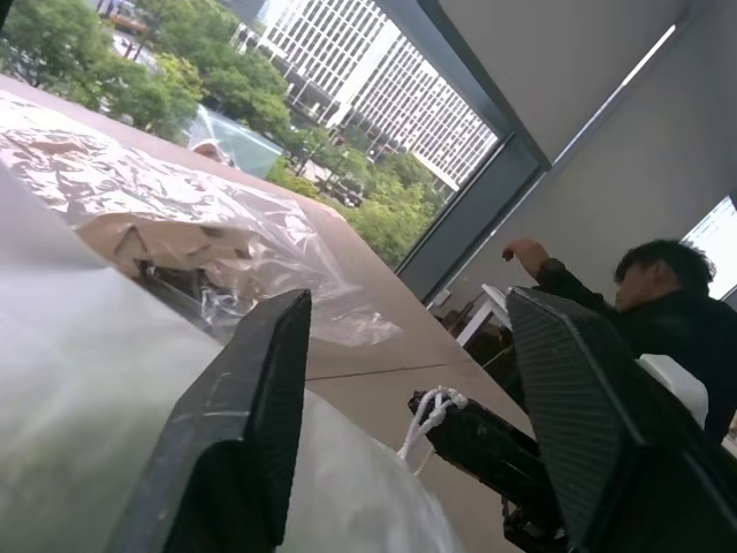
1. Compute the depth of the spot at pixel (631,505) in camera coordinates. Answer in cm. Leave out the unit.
6.5
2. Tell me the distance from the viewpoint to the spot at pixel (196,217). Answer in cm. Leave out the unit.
31.0
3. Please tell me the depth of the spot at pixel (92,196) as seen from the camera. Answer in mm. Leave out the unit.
257
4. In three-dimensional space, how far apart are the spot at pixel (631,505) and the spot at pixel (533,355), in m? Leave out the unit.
0.032
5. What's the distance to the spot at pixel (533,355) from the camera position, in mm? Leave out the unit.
91
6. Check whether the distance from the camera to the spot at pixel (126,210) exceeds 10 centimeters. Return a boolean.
True
